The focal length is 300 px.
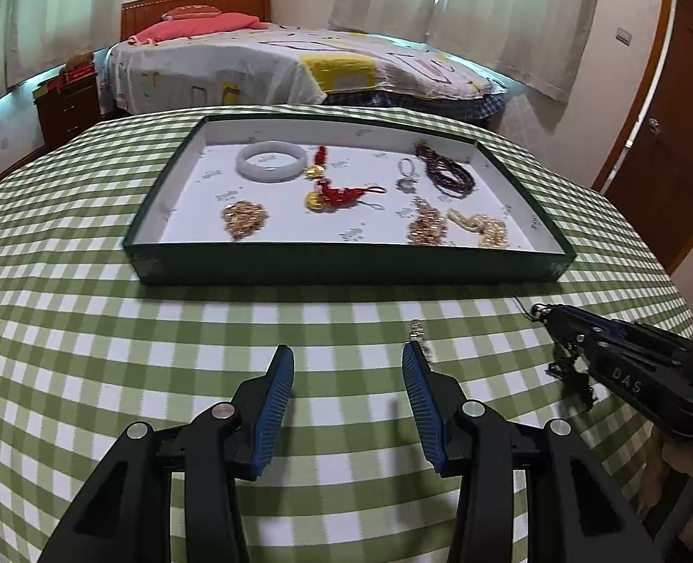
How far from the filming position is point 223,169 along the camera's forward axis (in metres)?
0.256

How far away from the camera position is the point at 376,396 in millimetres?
144

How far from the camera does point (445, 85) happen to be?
2.881 feet

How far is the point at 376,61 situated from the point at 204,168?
1.845 ft

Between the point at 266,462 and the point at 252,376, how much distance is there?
7.5 centimetres

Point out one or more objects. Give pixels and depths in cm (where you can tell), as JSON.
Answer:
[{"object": "brown door", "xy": [679, 134]}, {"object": "white bangle", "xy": [272, 162]}, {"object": "bed", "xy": [295, 64], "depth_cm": 45.5}, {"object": "wooden nightstand", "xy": [68, 104]}, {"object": "dark green tray", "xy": [345, 268], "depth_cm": 17.4}]

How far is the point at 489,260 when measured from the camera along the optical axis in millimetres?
186

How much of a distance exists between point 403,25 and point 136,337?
2072mm

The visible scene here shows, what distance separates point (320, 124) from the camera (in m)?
0.299

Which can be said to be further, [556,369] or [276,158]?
[276,158]

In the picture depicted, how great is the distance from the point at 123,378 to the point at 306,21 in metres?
2.746

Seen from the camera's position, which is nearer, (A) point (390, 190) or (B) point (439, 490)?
(B) point (439, 490)

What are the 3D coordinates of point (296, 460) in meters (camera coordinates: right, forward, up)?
(-0.023, 0.117, -0.080)

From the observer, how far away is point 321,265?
0.169 meters

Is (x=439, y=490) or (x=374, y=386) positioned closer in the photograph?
(x=439, y=490)

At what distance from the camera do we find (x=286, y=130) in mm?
297

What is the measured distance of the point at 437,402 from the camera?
0.084 meters

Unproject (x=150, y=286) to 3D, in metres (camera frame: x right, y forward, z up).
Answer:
(-0.124, 0.162, -0.004)
